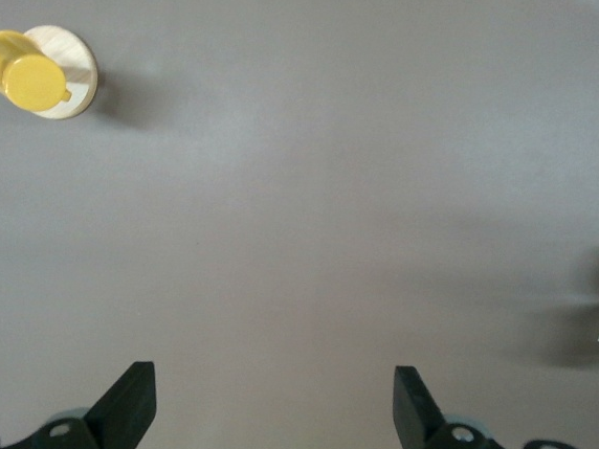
Can you tell how far point (159, 197) is from the camera? I need it in millimetres.
The depth is 626 millimeters.
Point (400, 44) is how far from the camera? I need it in millimetres.
572 millimeters, roughly.
depth check: point (414, 389) beyond point (266, 105)? True or false?
false
